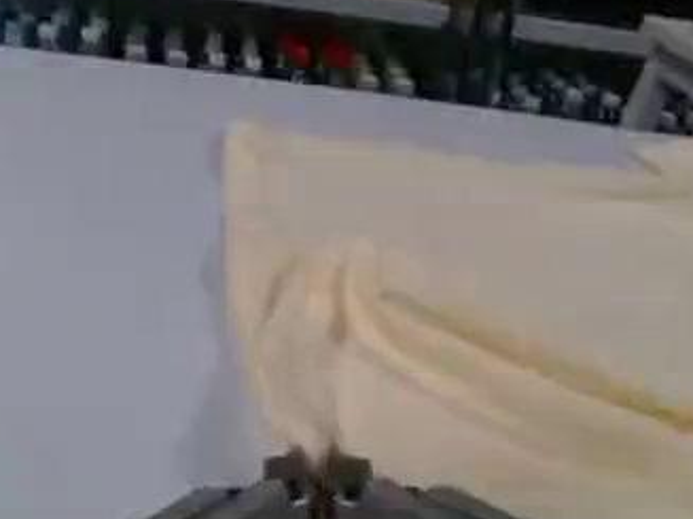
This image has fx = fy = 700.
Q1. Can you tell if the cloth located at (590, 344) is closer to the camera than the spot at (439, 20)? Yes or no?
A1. Yes.

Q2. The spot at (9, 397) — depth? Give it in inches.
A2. I'd estimate 9.0 in.

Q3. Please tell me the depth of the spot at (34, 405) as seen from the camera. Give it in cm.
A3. It's about 22.8 cm away.

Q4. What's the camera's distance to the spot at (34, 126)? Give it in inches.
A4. The camera is 16.2 in from the spot at (34, 126).

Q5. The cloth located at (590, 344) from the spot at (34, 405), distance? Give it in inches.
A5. Estimated: 9.5 in.

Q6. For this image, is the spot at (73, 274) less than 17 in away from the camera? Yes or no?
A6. Yes.

